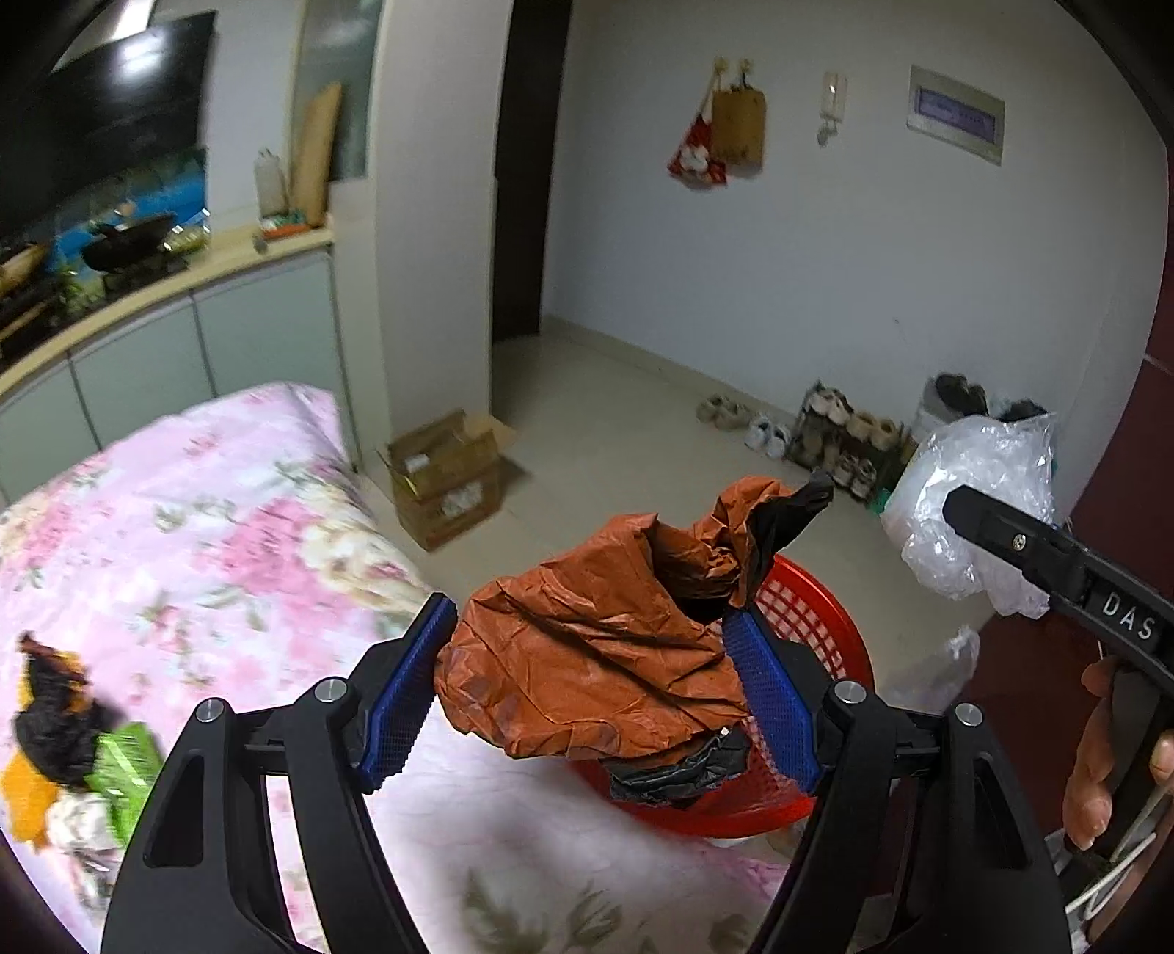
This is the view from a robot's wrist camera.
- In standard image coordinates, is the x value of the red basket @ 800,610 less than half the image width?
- No
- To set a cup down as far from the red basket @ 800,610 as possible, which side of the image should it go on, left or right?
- Left
